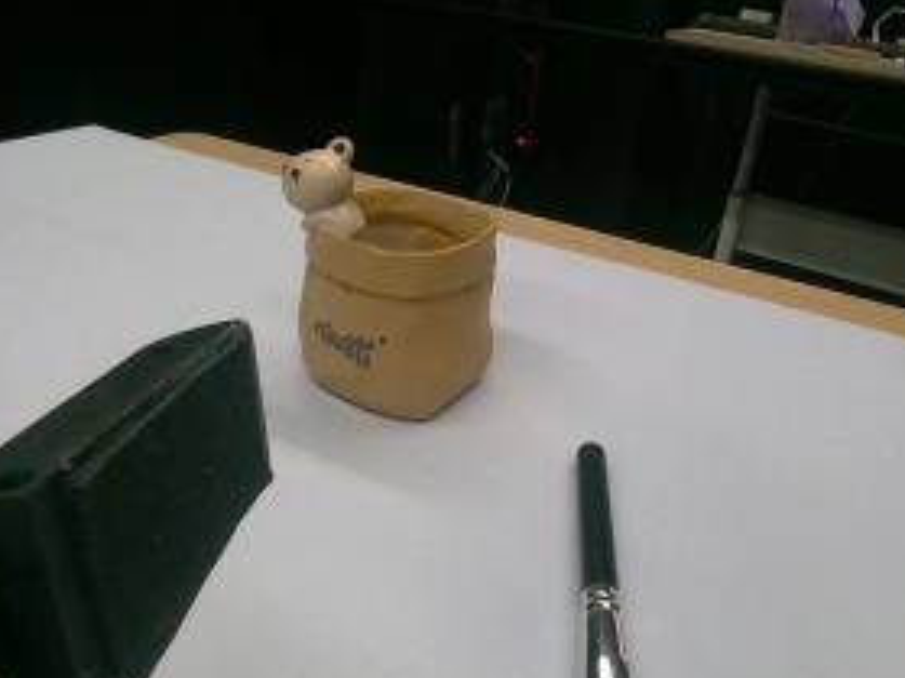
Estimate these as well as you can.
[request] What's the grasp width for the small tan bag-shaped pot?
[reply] About 0.075m.
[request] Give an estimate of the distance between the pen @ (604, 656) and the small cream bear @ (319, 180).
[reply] About 0.192m.
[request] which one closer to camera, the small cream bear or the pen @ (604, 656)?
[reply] The pen.
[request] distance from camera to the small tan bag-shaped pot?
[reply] About 0.273m.
